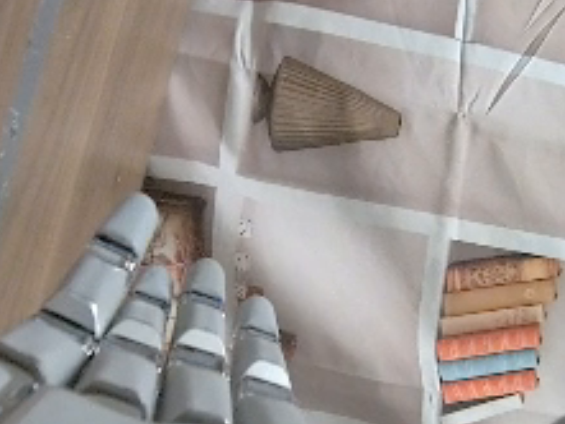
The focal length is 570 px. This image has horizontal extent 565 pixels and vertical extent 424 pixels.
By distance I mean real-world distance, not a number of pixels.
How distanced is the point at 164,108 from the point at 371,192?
20.0cm

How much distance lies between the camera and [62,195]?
1.039 feet

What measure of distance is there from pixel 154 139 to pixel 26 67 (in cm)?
26.8

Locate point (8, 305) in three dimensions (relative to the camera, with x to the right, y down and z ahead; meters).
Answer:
(-0.134, 0.043, 0.274)

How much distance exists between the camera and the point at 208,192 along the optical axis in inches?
20.32

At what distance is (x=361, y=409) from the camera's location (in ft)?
1.65

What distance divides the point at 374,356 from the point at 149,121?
0.27 meters

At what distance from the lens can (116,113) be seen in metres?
0.39

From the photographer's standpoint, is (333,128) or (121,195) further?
(333,128)

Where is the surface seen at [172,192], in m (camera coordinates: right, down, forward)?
(-0.099, -0.014, 0.514)

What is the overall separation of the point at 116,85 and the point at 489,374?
0.40 metres

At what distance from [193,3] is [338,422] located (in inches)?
14.89

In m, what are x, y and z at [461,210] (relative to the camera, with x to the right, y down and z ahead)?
(0.165, 0.001, 0.531)

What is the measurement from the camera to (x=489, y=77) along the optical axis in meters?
0.55

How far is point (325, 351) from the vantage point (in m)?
0.50

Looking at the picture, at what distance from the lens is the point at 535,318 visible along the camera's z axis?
0.53 meters

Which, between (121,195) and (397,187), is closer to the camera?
(121,195)

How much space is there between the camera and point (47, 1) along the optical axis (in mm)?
253

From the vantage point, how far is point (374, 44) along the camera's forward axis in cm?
54.1

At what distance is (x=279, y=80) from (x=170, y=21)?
107mm
